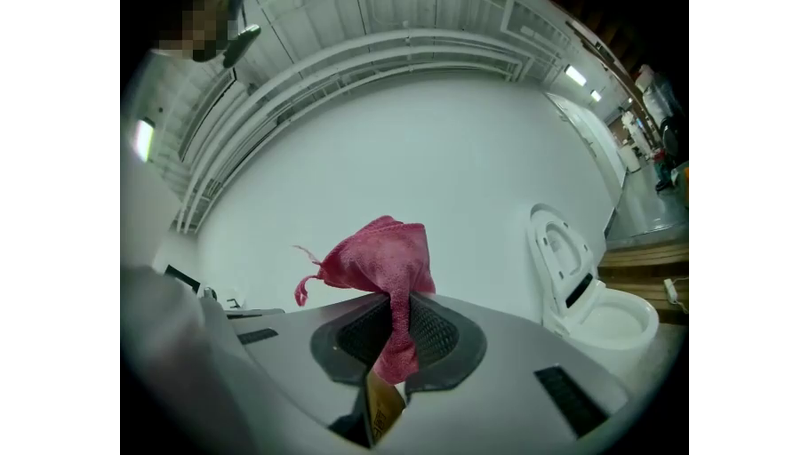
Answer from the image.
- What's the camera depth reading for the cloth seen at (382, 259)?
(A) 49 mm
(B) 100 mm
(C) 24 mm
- B
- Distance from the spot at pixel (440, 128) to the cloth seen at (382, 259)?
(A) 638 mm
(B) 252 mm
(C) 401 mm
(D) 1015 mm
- D
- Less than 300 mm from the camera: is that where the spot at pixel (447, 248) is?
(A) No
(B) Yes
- A
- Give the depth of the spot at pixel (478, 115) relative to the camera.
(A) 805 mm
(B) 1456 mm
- A
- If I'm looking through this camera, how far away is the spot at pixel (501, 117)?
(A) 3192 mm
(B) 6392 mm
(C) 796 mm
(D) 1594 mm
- C
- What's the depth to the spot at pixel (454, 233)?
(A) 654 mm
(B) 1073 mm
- A
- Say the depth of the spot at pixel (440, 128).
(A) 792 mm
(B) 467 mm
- A
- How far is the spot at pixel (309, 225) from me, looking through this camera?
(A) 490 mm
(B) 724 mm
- B
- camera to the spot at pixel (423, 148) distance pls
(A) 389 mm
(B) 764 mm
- B
